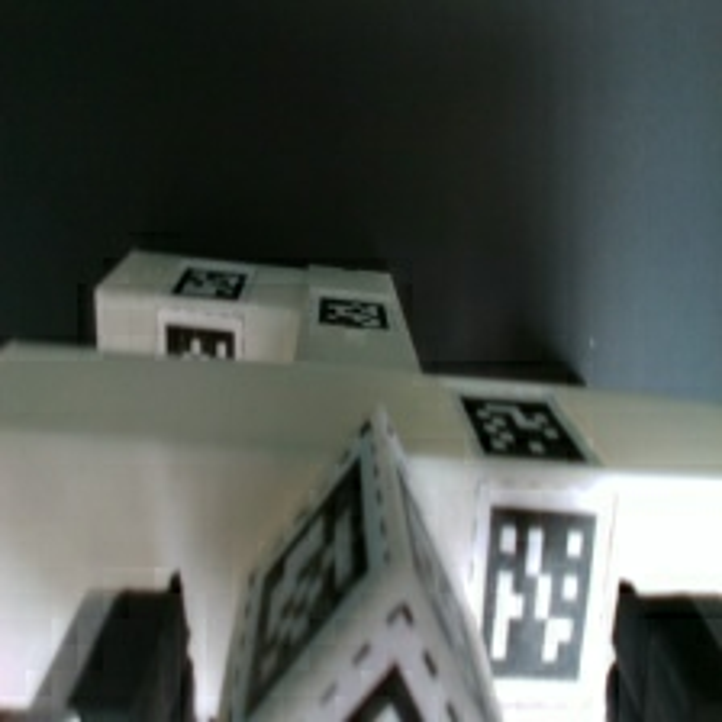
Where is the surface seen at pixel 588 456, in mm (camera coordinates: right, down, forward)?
(40, 10, 93)

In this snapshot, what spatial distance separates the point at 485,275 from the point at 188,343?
0.10 m

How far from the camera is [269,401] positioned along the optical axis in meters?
0.10

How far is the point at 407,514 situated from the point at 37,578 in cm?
6.5

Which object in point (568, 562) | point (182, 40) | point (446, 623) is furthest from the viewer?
point (182, 40)

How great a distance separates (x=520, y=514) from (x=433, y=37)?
0.11 m

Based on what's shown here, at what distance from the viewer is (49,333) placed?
17.9 centimetres

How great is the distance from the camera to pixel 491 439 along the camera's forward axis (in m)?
0.09

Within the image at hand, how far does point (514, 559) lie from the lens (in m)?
0.09

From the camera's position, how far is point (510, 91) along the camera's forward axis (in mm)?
176

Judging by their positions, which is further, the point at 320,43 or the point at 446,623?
the point at 320,43

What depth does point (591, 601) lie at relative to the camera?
92 mm

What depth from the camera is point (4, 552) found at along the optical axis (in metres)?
0.09

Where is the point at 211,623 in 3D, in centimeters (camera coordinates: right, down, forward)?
(-2.7, 2.6, 8.9)

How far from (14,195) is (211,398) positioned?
12.2cm

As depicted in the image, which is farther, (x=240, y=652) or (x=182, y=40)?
(x=182, y=40)

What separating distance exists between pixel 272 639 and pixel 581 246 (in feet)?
0.51

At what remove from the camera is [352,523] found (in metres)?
0.07

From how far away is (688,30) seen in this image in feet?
0.58

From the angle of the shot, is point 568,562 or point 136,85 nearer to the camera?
point 568,562

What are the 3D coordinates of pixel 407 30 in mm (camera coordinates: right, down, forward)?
(14, -61, 171)

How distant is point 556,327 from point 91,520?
15.7 cm

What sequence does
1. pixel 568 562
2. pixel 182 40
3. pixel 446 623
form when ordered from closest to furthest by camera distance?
pixel 446 623
pixel 568 562
pixel 182 40
